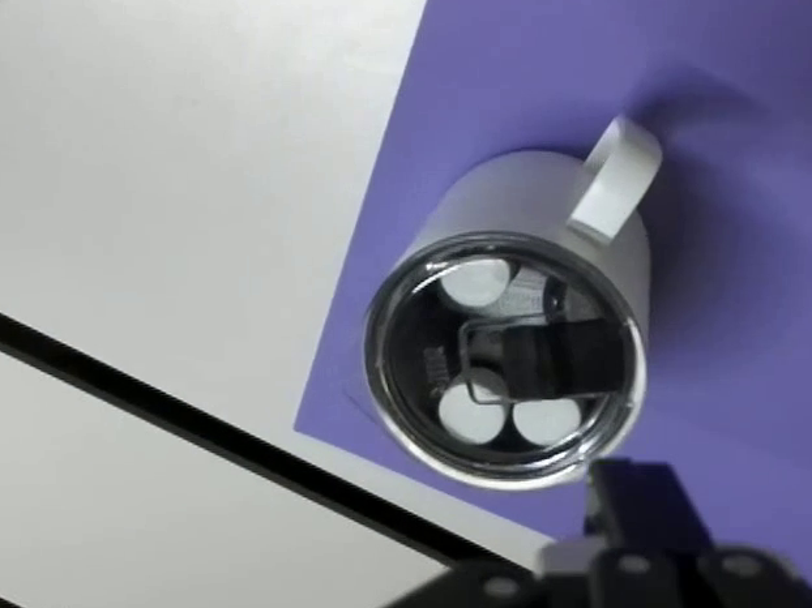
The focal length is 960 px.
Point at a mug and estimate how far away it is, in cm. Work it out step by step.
Location: (513, 296)
Edge pixels: (377, 292), (647, 309)
Apparent size = √((647 − 377)² + (309 − 292)²) = 271 px
True size ≈ 7.8 cm
Depth = focal length × true size ÷ apparent size = 960 × 7.8 ÷ 271 = 27.6 cm
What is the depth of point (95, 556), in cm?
49.2
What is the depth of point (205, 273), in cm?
39.9
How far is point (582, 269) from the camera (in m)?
0.263
